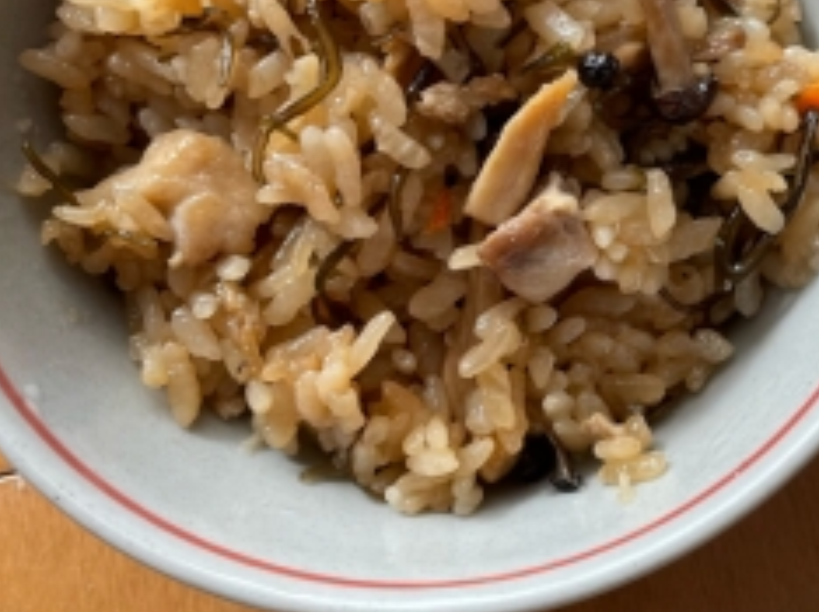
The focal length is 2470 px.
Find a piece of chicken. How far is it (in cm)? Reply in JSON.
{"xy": [519, 152], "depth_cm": 27.1}
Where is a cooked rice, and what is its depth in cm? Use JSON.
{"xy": [421, 99], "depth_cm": 27.4}
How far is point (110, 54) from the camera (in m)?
0.28
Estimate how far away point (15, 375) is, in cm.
26.1
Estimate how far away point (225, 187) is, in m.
0.27
